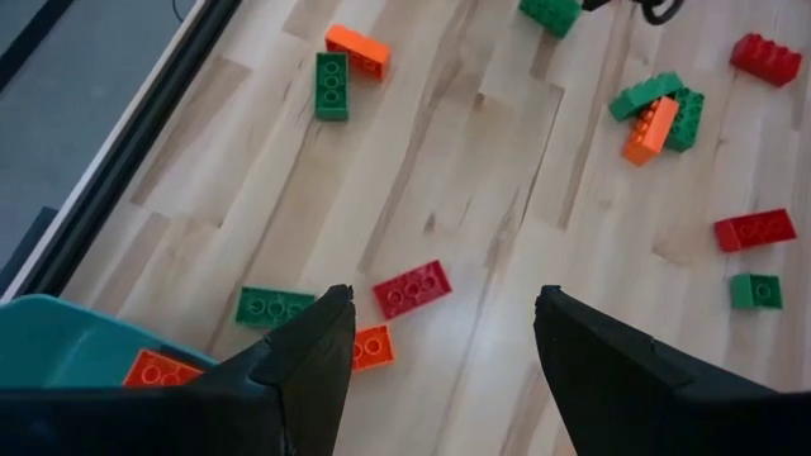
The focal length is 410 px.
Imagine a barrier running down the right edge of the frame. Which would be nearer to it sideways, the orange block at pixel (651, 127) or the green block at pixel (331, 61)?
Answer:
the orange block
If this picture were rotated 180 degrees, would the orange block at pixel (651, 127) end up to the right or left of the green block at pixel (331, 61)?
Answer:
left
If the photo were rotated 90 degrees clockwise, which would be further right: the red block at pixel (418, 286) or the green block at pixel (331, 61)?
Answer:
the green block
